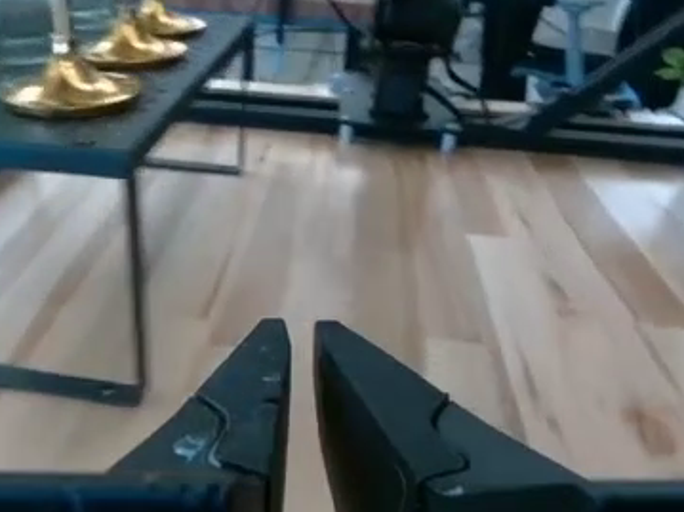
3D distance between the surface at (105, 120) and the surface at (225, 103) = 0.437 meters
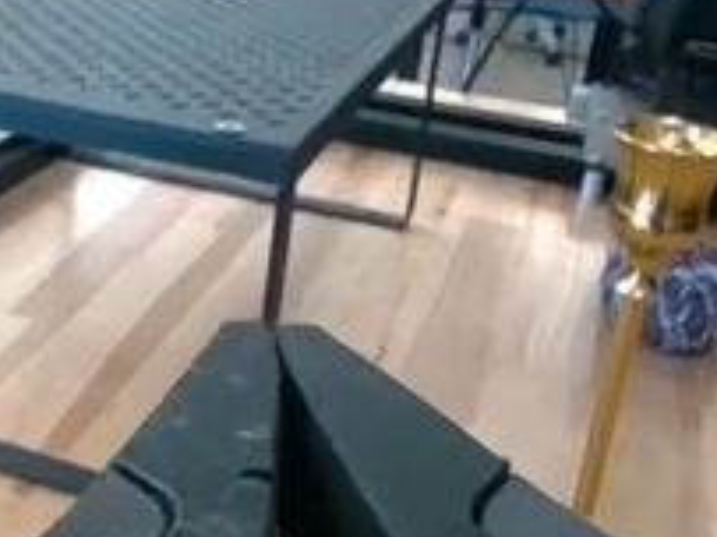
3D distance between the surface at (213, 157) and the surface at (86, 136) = 0.041 meters
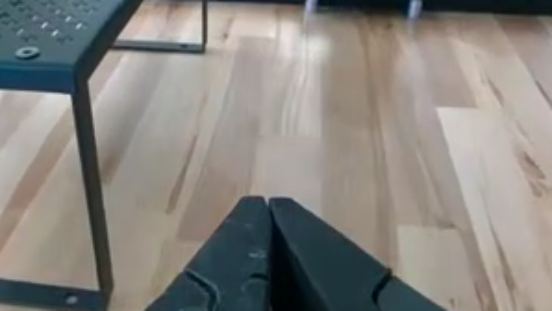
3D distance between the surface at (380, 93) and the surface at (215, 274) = 0.433 meters
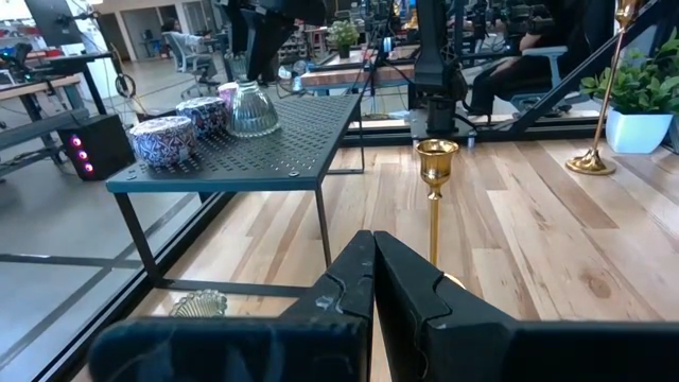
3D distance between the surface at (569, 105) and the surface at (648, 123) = 0.239 meters
